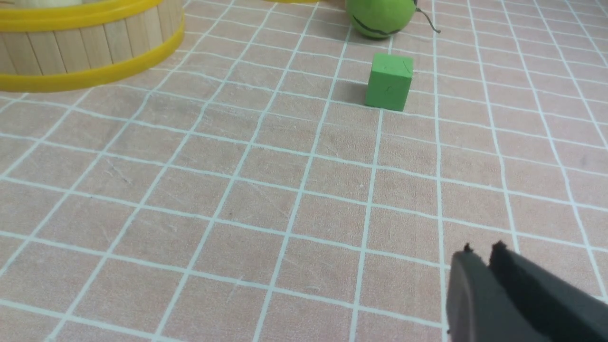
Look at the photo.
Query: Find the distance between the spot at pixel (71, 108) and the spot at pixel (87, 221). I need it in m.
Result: Around 0.126 meters.
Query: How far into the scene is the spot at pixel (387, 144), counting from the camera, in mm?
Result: 345 millimeters, roughly.
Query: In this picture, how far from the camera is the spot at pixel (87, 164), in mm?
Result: It's about 301 millimeters away.
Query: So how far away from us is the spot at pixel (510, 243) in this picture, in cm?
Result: That's 27.9 centimeters.
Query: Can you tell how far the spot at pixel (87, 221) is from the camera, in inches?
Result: Roughly 10.5 inches.
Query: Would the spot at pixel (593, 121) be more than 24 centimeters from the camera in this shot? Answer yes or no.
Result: yes
